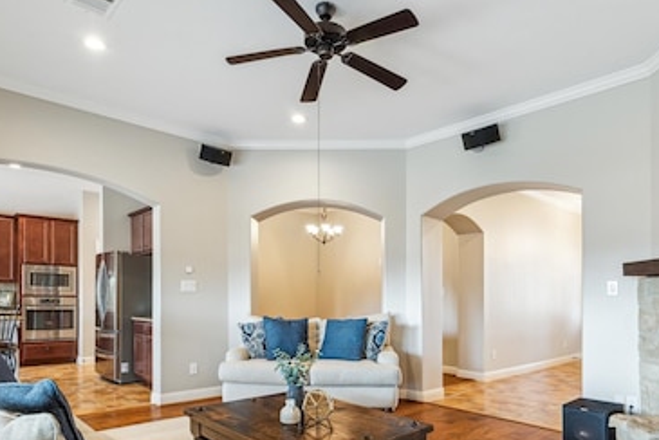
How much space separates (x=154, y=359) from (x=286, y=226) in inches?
136

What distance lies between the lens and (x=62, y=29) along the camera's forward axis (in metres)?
3.35

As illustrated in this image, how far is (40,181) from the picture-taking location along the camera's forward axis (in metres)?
6.62

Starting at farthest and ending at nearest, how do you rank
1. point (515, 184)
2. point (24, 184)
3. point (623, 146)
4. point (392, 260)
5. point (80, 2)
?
point (24, 184) → point (392, 260) → point (515, 184) → point (623, 146) → point (80, 2)

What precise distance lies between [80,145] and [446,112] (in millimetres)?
3475

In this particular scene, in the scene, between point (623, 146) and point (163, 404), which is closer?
point (623, 146)

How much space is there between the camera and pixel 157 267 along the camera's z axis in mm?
4930

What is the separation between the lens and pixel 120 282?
6189mm

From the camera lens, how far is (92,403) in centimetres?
493

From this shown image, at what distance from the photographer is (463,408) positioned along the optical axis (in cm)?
465

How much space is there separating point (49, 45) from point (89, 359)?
5.99 meters

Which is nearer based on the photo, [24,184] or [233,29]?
[233,29]

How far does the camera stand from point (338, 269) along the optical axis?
7.97m

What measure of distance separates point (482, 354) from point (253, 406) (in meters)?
4.31

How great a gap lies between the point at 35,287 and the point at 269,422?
23.2 ft

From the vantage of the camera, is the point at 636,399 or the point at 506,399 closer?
the point at 636,399

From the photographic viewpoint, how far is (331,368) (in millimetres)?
4300

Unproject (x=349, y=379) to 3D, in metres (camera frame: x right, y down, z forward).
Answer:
(0.20, 1.54, 4.24)

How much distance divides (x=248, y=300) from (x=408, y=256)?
1.91m

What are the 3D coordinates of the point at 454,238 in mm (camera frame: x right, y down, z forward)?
(1899, 335, 7019)

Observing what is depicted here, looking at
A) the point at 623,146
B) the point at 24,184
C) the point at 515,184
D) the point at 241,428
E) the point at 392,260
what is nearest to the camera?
the point at 241,428

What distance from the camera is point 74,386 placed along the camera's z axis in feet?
19.2

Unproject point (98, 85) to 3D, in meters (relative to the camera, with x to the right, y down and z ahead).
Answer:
(-1.95, -1.10, 4.18)
